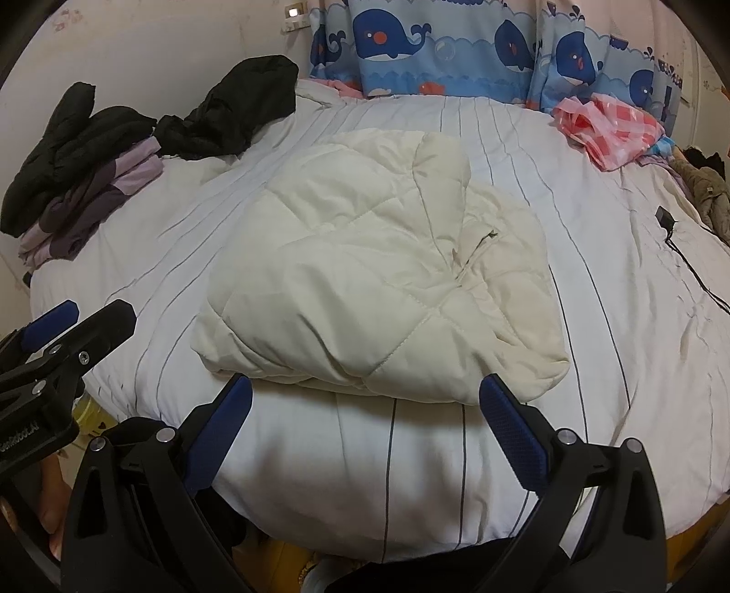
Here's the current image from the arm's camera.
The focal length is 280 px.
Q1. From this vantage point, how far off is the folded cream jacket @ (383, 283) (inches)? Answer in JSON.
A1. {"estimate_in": 5.9}

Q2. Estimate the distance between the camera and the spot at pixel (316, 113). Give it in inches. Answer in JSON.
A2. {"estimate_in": 31.5}

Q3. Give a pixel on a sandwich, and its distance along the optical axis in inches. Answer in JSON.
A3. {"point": null, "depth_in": null}

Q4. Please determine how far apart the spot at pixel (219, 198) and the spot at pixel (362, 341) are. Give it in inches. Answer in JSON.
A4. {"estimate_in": 21.5}

